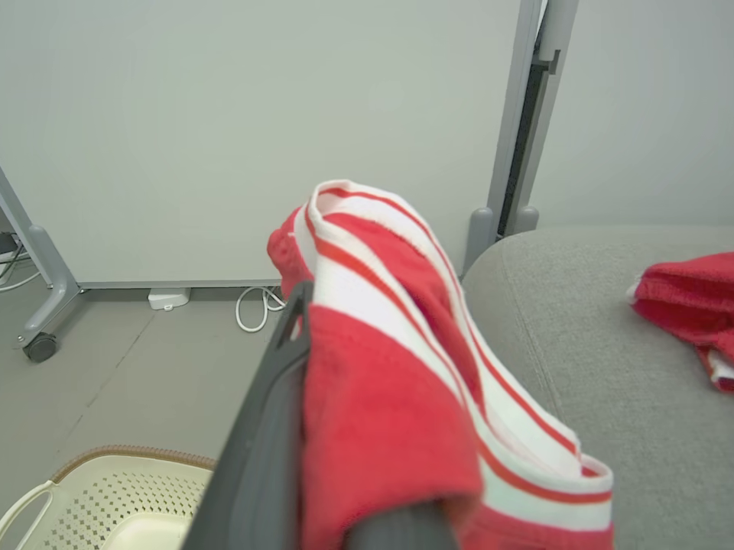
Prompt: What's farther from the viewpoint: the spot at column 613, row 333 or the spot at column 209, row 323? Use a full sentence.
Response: Checking the spot at column 613, row 333 against the spot at column 209, row 323, the farther from the camera turns out to be the spot at column 209, row 323.

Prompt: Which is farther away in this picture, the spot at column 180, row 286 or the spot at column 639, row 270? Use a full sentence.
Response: Ranking the spot at column 180, row 286 and the spot at column 639, row 270 by depth, the farther comes out as the spot at column 180, row 286.

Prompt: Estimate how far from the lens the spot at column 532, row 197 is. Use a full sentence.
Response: The z-distance from the camera to the spot at column 532, row 197 is 70 centimetres.

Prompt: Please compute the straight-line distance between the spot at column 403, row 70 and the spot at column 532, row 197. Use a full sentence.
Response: Going straight from the spot at column 403, row 70 to the spot at column 532, row 197 covers 32 centimetres.

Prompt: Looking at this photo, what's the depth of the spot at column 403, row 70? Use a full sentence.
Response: In this image, the depth of the spot at column 403, row 70 is roughly 57 centimetres.

